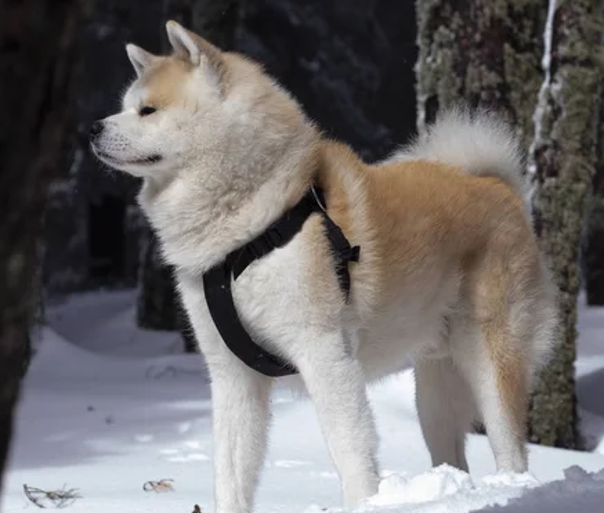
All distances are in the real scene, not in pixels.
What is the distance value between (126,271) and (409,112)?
5469mm

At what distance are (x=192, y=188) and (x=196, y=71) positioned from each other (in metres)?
0.42

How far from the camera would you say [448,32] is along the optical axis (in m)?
7.04

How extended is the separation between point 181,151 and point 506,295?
1436 mm

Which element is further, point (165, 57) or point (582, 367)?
point (582, 367)

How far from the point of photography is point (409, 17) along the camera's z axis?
18.3m

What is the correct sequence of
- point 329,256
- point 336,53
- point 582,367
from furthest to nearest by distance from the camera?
point 336,53 > point 582,367 > point 329,256

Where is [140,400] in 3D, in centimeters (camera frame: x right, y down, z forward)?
(-101, 90, 800)

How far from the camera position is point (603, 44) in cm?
757

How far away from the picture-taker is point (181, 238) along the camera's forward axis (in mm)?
4276

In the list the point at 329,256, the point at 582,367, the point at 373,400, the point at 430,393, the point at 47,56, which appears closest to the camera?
the point at 47,56

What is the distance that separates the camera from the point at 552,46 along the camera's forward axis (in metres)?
7.52

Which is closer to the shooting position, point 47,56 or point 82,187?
point 47,56

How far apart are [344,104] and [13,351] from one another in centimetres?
1563

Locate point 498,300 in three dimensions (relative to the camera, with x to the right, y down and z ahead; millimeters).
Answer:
(746, 168, 4859)

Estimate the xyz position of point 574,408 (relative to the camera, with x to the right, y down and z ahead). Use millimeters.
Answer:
(1545, 863, 7260)

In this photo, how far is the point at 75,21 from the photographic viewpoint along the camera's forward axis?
5.81 feet

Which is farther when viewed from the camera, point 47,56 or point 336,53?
point 336,53

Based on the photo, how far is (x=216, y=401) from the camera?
4.35 m

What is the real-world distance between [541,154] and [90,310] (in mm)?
10620

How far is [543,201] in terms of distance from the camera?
23.8 feet

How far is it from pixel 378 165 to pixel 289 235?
1.02 metres

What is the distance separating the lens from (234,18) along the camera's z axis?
11757 mm
